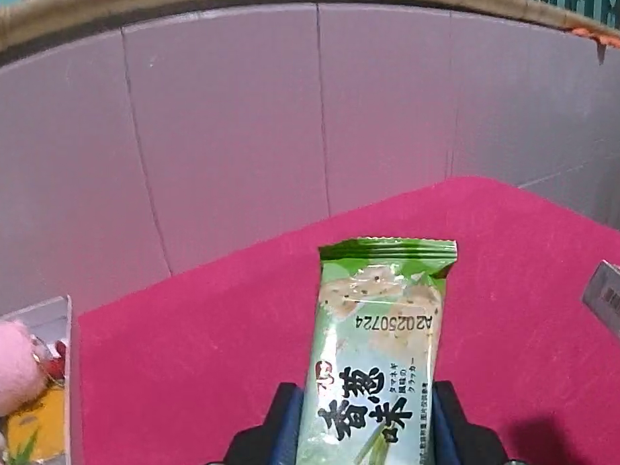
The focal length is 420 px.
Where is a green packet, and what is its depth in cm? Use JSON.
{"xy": [366, 414], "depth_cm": 11.3}
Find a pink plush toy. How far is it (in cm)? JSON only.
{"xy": [19, 384], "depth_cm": 19.7}
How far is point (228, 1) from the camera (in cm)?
33.4
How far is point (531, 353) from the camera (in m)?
0.30
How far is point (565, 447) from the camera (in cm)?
22.6
